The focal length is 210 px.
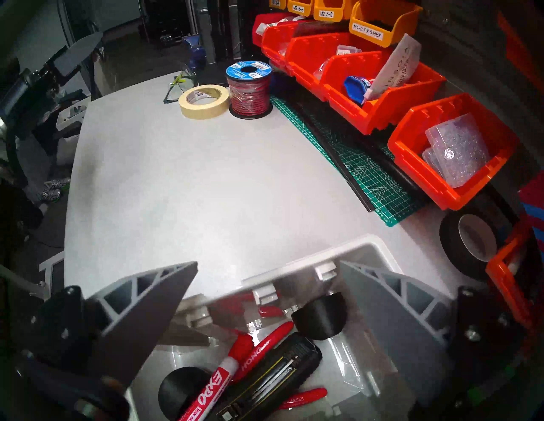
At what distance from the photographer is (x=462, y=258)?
0.780 ft

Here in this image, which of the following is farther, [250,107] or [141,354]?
[250,107]

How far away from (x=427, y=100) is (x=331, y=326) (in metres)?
0.32

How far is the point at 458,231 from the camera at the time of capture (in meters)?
0.25

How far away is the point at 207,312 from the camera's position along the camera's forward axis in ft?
0.41

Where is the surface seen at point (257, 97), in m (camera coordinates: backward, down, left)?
(-0.402, -0.224, 0.021)

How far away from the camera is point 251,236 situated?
0.921 ft

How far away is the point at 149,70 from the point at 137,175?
3037 mm

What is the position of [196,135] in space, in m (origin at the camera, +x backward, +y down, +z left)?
(-0.404, -0.149, 0.144)

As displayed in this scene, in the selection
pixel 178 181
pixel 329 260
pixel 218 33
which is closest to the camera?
pixel 329 260

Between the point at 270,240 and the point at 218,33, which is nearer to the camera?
the point at 270,240

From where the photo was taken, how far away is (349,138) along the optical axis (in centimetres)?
39.3

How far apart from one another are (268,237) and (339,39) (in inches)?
14.47

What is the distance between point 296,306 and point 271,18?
581mm

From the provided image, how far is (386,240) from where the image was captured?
0.28 metres

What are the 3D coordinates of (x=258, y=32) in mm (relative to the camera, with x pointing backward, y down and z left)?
(-417, -401, 21)

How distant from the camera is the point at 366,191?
0.32 metres

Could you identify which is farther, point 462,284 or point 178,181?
point 178,181

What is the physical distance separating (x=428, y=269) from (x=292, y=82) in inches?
19.16

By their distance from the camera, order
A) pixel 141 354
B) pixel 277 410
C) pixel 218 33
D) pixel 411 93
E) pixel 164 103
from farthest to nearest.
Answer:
1. pixel 218 33
2. pixel 164 103
3. pixel 411 93
4. pixel 277 410
5. pixel 141 354

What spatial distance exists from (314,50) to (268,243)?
0.33m

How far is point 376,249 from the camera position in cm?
13.9

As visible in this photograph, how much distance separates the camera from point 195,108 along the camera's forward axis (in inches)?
16.38
